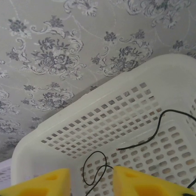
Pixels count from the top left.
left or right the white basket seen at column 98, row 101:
right
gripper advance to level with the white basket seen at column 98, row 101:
0.13 m
